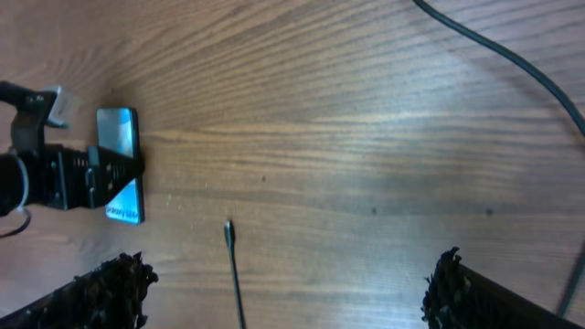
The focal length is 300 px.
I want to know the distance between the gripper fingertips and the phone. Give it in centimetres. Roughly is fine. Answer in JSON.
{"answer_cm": 38}
